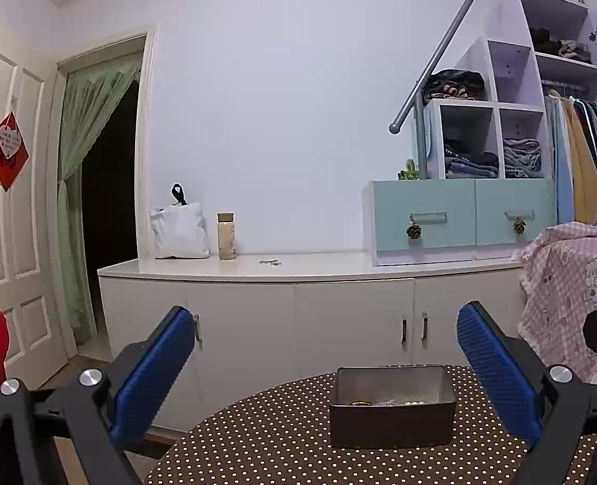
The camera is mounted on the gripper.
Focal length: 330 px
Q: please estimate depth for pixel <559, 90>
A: Approximately 105.2 cm.
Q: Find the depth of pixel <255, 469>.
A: Roughly 30.0 cm.
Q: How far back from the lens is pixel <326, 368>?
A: The depth is 103.0 cm.
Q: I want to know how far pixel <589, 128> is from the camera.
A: Estimated at 87.3 cm.
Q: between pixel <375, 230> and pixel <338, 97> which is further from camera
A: The more distant is pixel <338, 97>.
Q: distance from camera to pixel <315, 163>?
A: Its depth is about 141.2 cm.
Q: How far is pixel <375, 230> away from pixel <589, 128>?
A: I get 98.1 cm.
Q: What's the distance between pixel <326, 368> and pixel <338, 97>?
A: Close to 110.8 cm.
